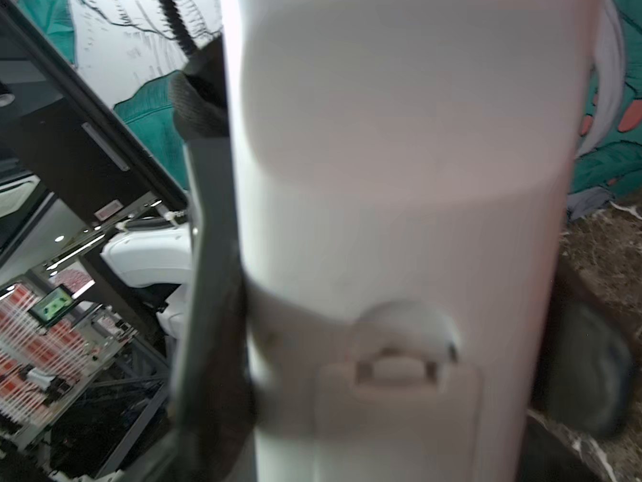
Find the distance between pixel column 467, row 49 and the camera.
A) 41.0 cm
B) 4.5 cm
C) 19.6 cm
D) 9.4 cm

B)

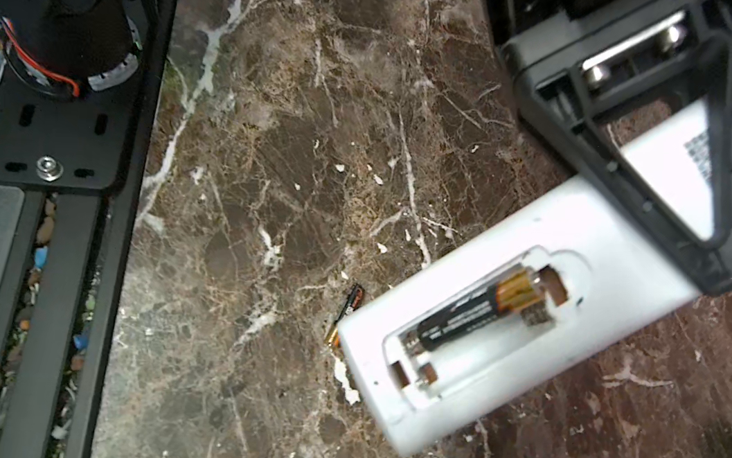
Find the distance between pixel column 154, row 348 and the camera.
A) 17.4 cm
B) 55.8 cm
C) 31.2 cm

C)

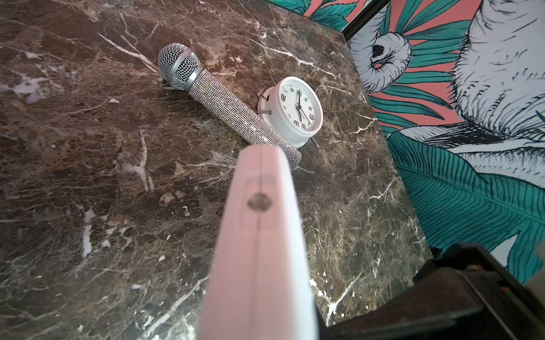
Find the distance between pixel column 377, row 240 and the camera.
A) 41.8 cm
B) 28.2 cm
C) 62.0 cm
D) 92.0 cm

A)

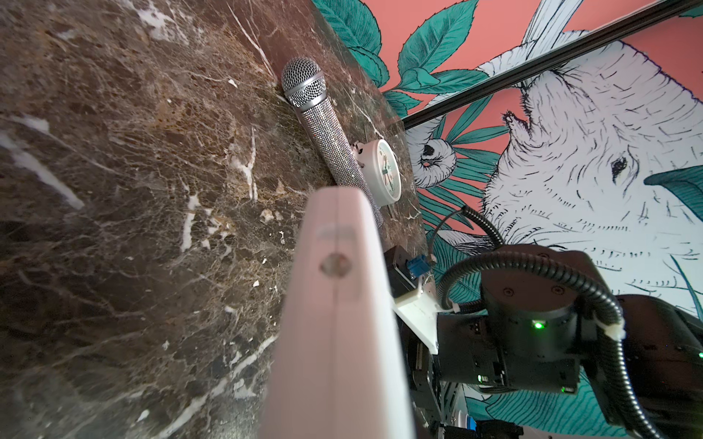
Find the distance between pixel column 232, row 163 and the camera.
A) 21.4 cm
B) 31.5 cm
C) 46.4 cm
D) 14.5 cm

A)

